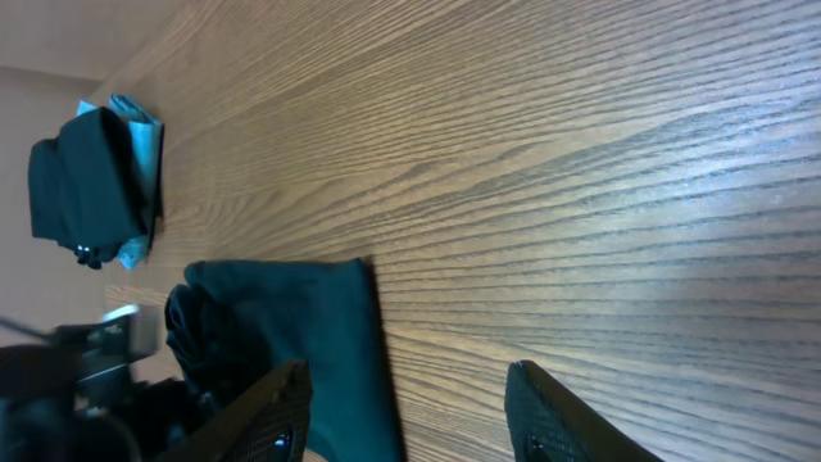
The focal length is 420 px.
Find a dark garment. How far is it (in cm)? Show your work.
Location: (84, 191)
Edges: (68, 122), (96, 264)
Span in the image = sqrt((96 - 68)**2 + (264 - 122)**2) = 145 px
Real span ~ 20.9 cm
Depth = focal length * real span / span in the image = 420 * 20.9 / 145 = 60.5 cm
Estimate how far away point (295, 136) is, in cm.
38.8
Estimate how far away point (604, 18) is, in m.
0.213
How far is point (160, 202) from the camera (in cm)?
61.3
